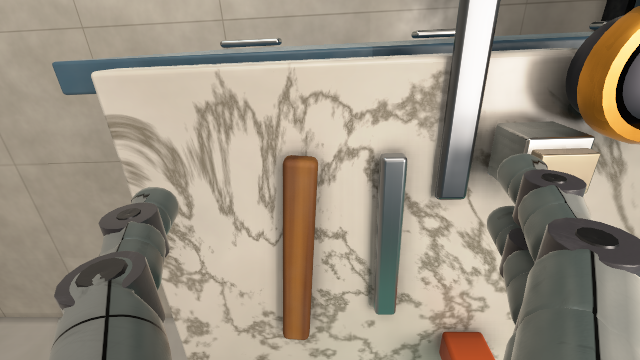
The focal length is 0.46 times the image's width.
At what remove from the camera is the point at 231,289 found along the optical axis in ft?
1.465

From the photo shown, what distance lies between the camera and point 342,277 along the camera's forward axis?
428 mm

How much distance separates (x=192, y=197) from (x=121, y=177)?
4.271 feet

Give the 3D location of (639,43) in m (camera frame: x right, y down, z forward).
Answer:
(0.254, -0.109, 0.241)

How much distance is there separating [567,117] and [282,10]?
104.5 centimetres

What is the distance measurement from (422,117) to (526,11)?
3.651 ft

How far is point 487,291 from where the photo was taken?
1.402ft

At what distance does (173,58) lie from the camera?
1.317 feet

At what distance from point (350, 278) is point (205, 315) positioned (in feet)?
0.777

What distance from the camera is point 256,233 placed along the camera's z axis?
0.403m

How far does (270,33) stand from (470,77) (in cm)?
101.8

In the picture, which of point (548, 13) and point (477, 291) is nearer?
point (477, 291)

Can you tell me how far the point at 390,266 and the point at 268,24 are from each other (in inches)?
41.52

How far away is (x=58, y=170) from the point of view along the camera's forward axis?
1.428m

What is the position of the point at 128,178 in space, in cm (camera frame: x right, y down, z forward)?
(-23.8, -0.2, 37.7)

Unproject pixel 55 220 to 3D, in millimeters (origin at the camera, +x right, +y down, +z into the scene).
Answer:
(-1354, 207, 1549)

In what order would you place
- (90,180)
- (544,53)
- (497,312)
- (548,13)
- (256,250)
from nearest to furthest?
1. (544,53)
2. (256,250)
3. (497,312)
4. (548,13)
5. (90,180)

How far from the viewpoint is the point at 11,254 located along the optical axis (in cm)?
165.7

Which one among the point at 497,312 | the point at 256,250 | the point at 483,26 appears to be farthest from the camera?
the point at 497,312

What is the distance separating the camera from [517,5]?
1.073 metres

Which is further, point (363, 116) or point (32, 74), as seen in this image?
point (32, 74)

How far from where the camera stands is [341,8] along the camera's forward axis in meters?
1.101

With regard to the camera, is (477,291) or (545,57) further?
(477,291)
